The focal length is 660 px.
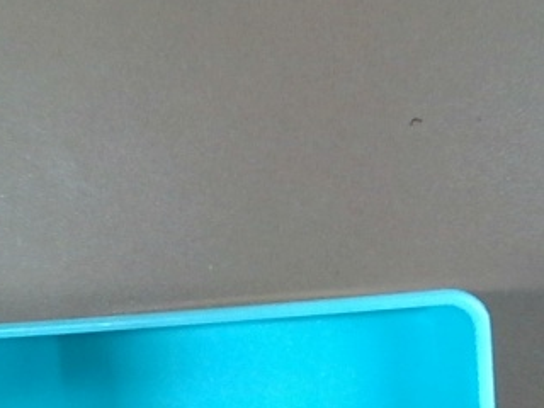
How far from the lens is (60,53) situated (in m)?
0.227

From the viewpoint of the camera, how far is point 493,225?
203 mm

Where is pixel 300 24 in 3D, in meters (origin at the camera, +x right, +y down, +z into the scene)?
(0.009, -0.055, 0.215)

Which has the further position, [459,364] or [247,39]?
[247,39]

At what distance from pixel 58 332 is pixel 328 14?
127 millimetres

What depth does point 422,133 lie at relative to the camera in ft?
0.682

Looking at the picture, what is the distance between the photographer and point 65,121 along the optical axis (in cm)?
22.6

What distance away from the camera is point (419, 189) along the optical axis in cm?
20.7

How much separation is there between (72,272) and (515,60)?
158mm

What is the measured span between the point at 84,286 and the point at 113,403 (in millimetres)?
41

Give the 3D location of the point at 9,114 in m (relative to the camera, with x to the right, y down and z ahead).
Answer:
(-0.089, -0.030, 0.229)

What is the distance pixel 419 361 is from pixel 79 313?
4.51 inches

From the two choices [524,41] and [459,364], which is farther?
[524,41]

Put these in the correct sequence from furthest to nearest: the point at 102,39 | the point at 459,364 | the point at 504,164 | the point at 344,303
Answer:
the point at 102,39 > the point at 504,164 > the point at 459,364 > the point at 344,303

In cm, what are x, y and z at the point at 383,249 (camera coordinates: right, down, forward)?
(3.5, 1.5, 20.8)

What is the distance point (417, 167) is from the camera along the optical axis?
208 mm

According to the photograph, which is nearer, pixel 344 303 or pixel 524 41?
pixel 344 303

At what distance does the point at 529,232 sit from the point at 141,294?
0.126 meters

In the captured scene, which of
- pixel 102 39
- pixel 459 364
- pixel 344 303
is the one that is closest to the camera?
pixel 344 303

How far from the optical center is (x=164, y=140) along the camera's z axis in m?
0.221

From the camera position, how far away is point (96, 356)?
21.8 centimetres

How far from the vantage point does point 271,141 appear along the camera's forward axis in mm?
215
